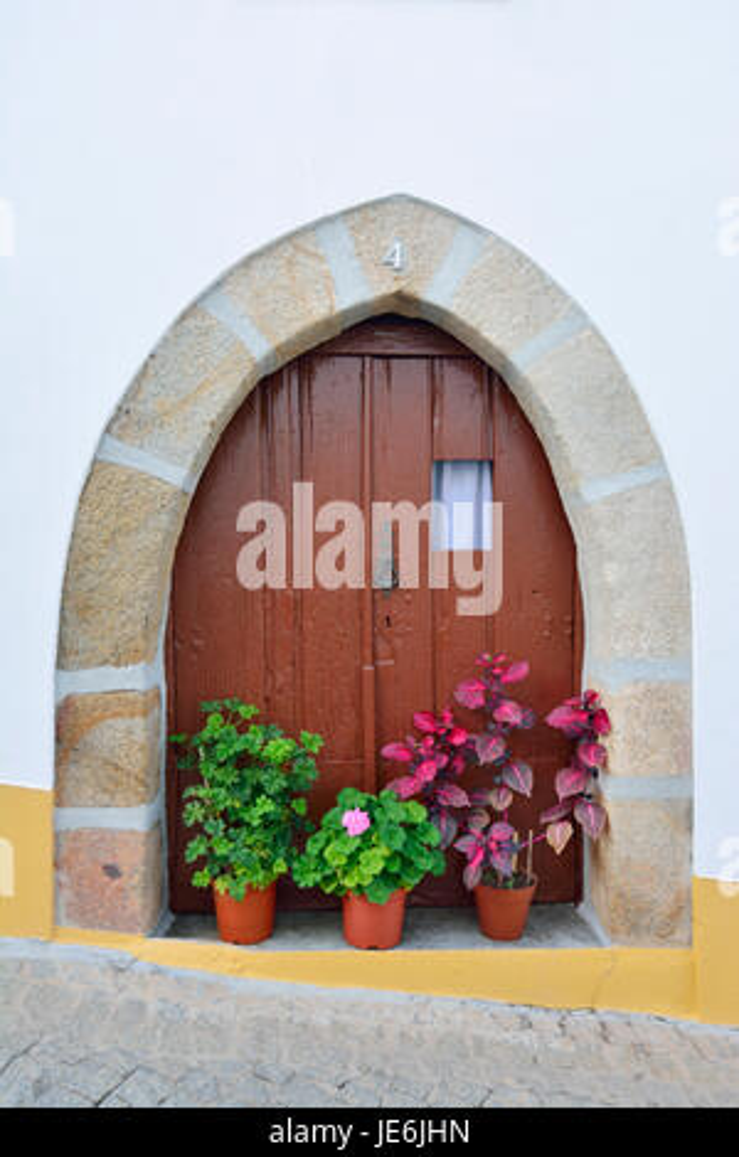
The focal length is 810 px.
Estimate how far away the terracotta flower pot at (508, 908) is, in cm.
222.3
